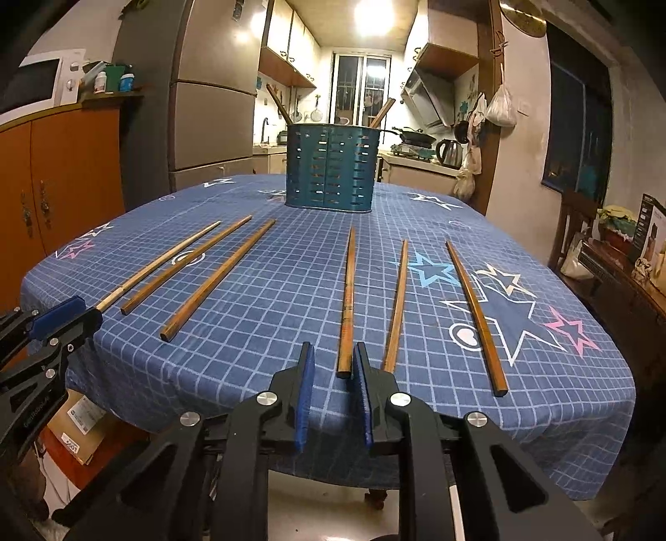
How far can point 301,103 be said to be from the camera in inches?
111.48

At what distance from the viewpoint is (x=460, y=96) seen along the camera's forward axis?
1476 millimetres

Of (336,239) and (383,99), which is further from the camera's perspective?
(383,99)

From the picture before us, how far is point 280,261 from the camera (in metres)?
0.232

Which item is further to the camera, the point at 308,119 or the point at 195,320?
the point at 308,119

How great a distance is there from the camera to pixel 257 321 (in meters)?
0.157

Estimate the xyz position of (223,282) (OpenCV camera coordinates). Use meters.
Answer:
(-0.088, -0.001, 0.194)

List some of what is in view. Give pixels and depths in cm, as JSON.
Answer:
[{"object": "teal holder", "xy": [331, 167], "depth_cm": 36.9}, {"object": "chopstick", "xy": [348, 300], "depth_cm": 17.8}]

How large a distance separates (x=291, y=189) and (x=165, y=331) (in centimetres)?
33.0

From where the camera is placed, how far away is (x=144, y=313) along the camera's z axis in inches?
5.88

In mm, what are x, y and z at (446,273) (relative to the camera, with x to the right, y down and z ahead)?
(113, -10, 235)

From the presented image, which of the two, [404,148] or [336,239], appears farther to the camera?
[404,148]

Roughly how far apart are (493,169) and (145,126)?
1.677m

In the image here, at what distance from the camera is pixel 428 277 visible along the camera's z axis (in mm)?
225

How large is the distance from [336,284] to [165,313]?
0.132 meters

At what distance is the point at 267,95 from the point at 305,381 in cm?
315.5

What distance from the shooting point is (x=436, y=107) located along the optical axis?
165.4 centimetres

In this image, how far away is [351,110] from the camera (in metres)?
2.959
